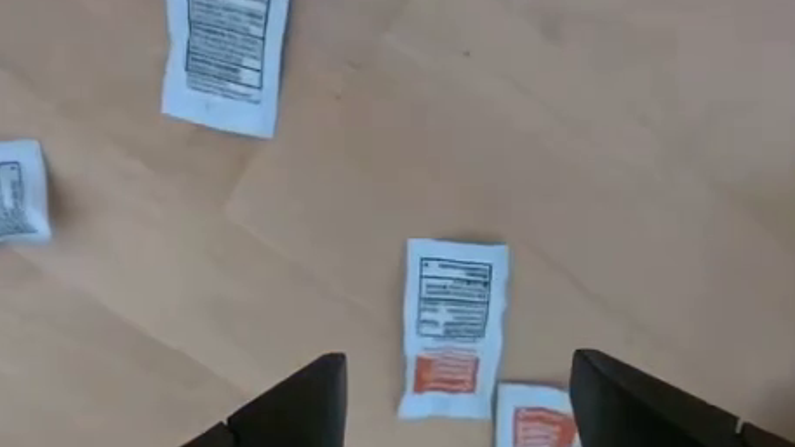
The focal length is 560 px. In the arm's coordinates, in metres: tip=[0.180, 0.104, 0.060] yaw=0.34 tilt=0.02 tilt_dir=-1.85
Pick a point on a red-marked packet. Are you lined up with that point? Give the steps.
Red-marked packet: at (451, 329)
Going straight down, the gripper lands at: (440, 258)
Offset right in the image ≈ 0.004 m
Offset up in the image ≈ -0.024 m
Image right, in the arm's axes = (cos(yaw), sin(yaw)) = (cos(0.34), sin(0.34)) = (0.943, 0.333)
Image up, in the arm's axes = (-sin(yaw), cos(yaw)) = (-0.333, 0.943)
Move = offset right × image right + offset up × image up = 0.004 × (0.943, 0.333) + (-0.024) × (-0.333, 0.943) = (0.012, -0.021) m
Goal = tip + move = (0.180, 0.104) + (0.012, -0.021) = (0.192, 0.083) m
Distance to move = √(0.012² + (-0.021)²) = 0.024 m
Lined up (within 0.02 m)? 0.024 ≥ 0.02, so no
